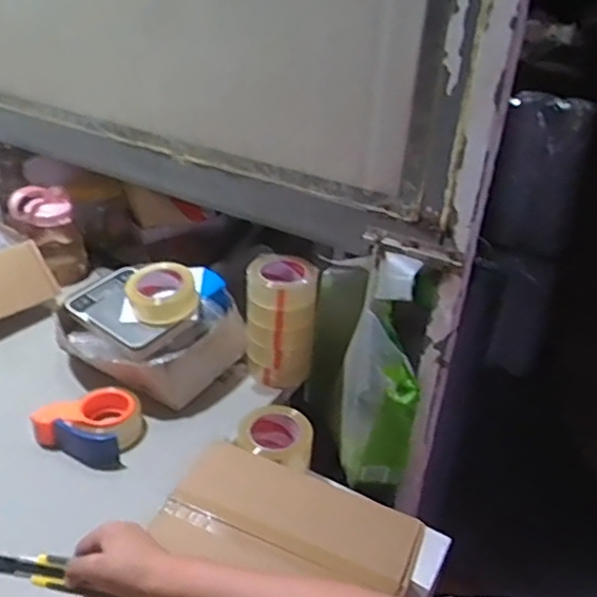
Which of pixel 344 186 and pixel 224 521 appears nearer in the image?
pixel 224 521

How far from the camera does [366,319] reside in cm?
95.1

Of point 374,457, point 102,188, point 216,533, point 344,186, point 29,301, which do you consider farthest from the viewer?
point 102,188

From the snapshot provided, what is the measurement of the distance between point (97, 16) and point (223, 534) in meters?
0.927

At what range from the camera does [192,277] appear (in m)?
1.054

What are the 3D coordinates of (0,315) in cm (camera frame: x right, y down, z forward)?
(-55.5, 3.2, 113.8)

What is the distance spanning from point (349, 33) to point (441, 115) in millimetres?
178

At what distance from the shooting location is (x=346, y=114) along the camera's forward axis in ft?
2.913

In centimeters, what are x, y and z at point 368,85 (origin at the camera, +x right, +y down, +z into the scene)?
(9.7, -29.5, 84.7)

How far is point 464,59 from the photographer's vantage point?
31.06 inches

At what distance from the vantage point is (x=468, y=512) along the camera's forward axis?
1.189 m

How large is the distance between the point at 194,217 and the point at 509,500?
2.919ft

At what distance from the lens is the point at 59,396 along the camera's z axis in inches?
39.52

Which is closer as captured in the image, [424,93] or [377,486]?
[424,93]

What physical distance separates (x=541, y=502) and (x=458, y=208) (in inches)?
23.89

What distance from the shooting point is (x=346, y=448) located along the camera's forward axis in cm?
102.3

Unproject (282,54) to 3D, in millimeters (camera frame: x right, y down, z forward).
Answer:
(-25, -368, 920)

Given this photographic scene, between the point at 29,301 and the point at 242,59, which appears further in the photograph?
the point at 29,301

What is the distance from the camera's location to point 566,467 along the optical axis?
1.044 metres

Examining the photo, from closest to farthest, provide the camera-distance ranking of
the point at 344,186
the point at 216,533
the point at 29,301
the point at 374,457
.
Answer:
the point at 216,533
the point at 344,186
the point at 374,457
the point at 29,301

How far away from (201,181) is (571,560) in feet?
3.168

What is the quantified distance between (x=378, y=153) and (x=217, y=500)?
0.523m

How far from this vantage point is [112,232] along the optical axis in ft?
4.565
